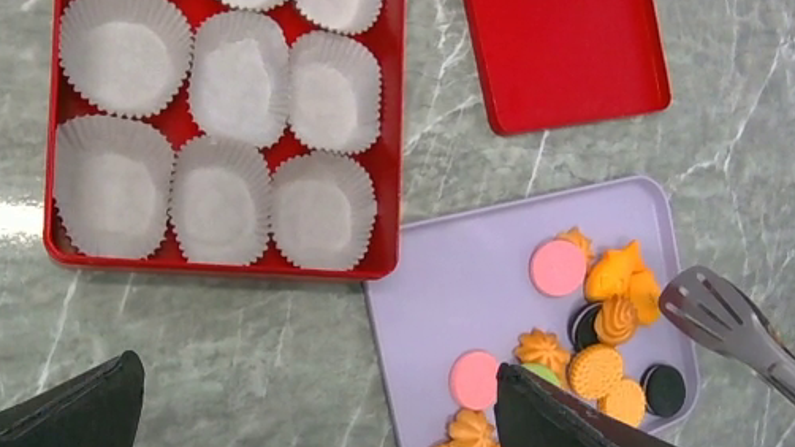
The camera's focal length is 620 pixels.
[request] If objects in the photo were listed from top to bottom, which of the pink cookie at <559, 260> or the small orange cookie at <599, 366> would come later?
[reply] The small orange cookie
[request] Would you disagree or agree with calling it a mistake to say the pink cookie at <559, 260> is left of the gripper from the camera's view?
[reply] Agree
[request] Starting from the middle of the photo, should the arm slide left or right to avoid the small orange cookie at <599, 366>?
[reply] Left
[request] Holding the small orange cookie at <599, 366> still, which way must the gripper be shifted, left or right as the camera sees it, to end up at the small orange cookie at <599, 366>?
[reply] Right
